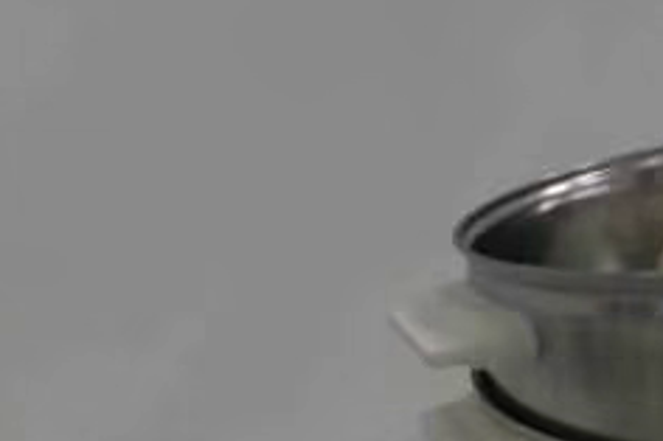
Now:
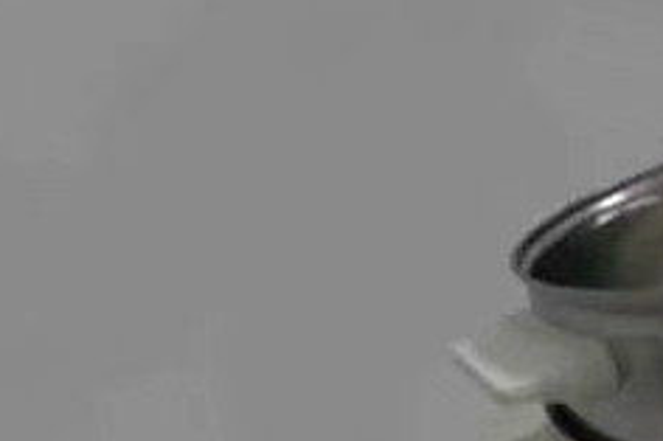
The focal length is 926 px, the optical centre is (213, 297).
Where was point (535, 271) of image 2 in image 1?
[476, 245]
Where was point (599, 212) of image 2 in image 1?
[544, 198]
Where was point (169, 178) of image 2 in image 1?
[138, 123]
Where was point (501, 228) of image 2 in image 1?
[454, 207]
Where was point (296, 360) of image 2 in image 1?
[244, 315]
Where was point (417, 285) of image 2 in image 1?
[368, 253]
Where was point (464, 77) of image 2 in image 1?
[435, 55]
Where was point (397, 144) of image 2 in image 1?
[363, 114]
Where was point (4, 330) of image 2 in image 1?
out of view
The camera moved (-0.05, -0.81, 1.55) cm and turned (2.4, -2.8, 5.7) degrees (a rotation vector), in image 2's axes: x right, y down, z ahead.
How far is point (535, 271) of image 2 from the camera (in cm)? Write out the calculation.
Match in image 1: (476, 245)
Lens distortion: small
Without the rotation = (476, 245) rotated by (-2.4, 2.8, -5.7) degrees = (520, 255)
Shift in y = 255 - 271 = -16 px
Pixels from centre = 255 - 297 = -42 px
Depth = (focal length * move down - pixels from centre * move ahead) / shift = (926 * (-0.81) - (-42) * 1.55) / (-16) = (-750.06 - (-65.1)) / (-16) = -684.96 / (-16) = 42.8 cm
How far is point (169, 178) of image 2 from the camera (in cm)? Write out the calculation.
Match in image 1: (138, 123)
Lens distortion: small
Without the rotation = (138, 123) rotated by (-2.4, 2.8, -5.7) degrees = (169, 169)
Shift in y = 169 - 178 = -9 px, too small to triangulate
Depth by eye: about 67.5 cm
